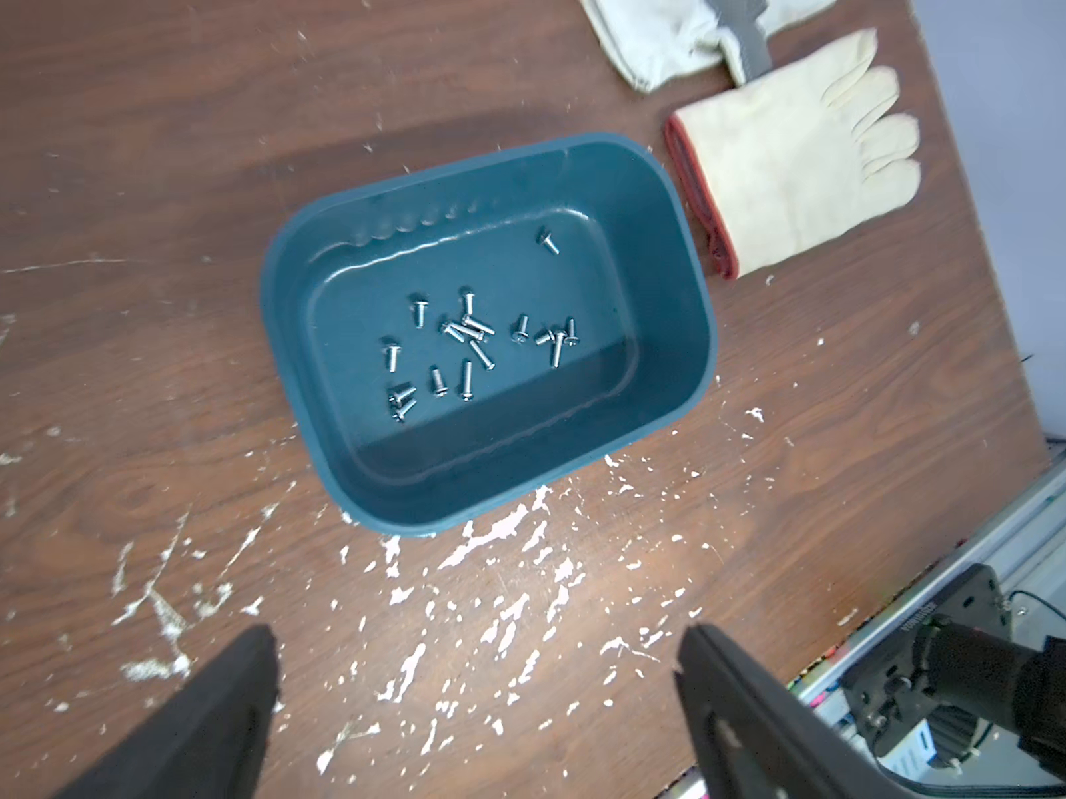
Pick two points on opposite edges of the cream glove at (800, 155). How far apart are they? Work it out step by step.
True span ≈ 13.4 cm
Opposite edges: (765, 76), (836, 237)
Apparent span = √((836 − 765)² + (237 − 76)²) = 176 px
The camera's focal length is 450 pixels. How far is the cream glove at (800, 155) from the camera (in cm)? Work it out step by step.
Distance from the camera = focal length × true span / apparent span = 450 × 13.4 / 176 = 34.3 cm
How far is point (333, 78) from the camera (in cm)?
28.4
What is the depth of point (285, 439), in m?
0.268
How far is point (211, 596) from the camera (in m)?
0.254
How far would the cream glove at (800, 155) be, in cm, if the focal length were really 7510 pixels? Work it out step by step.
Distance from the camera = focal length × true span / apparent span = 7510 × 13.4 / 176 = 571.8 cm
